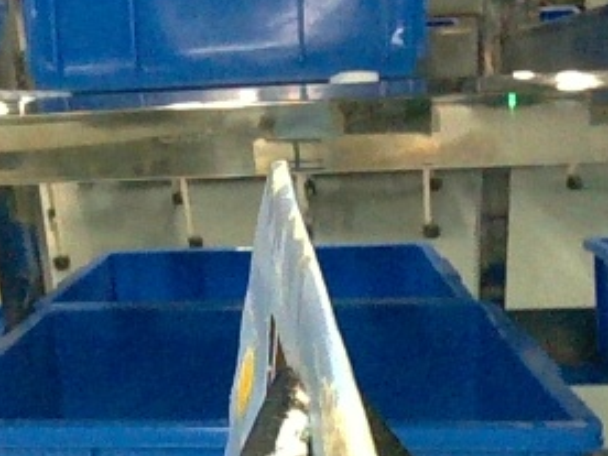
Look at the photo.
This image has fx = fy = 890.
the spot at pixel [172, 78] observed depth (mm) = 722
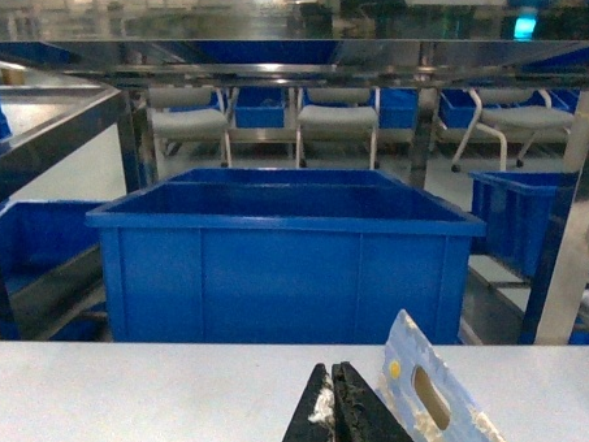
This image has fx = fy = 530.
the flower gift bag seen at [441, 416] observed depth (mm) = 297
